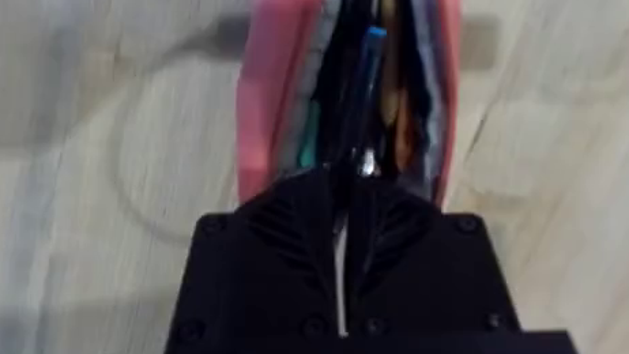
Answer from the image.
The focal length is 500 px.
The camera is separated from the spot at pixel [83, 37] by 0.277 m.
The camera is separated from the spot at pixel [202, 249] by 0.139 m.
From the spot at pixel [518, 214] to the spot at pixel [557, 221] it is 0.026 m.
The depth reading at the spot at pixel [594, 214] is 0.309 m.
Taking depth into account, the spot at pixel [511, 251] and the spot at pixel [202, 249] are 0.240 m apart.
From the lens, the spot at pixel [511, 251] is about 0.318 m away.
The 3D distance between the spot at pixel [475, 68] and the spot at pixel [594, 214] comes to 0.124 m.
